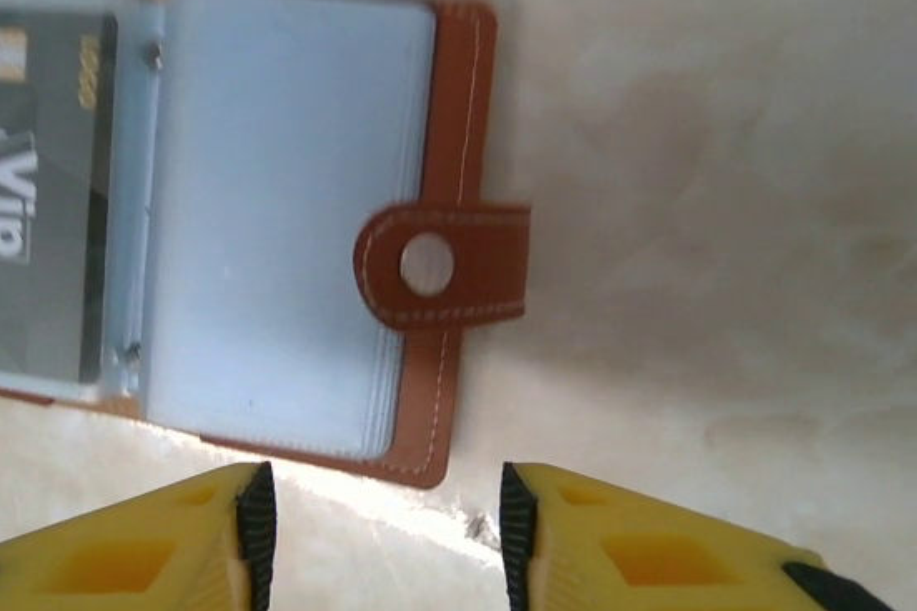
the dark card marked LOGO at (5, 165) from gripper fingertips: 120 mm
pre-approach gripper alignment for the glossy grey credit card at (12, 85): left 87 mm / up 40 mm
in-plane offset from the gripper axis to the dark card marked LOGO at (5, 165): left 89 mm / up 23 mm
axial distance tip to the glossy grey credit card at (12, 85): 84 mm
